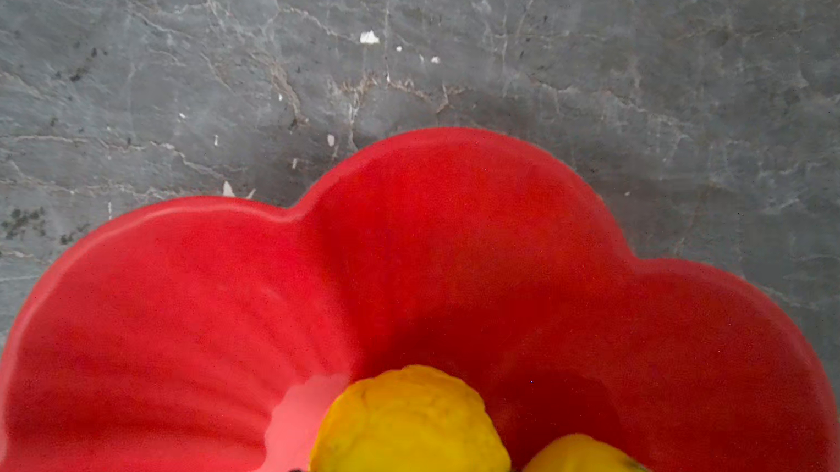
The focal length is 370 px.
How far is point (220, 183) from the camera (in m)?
0.137
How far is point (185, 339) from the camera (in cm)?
11.0
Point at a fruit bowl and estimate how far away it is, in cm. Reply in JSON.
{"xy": [195, 333], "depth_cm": 11.0}
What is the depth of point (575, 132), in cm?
14.4
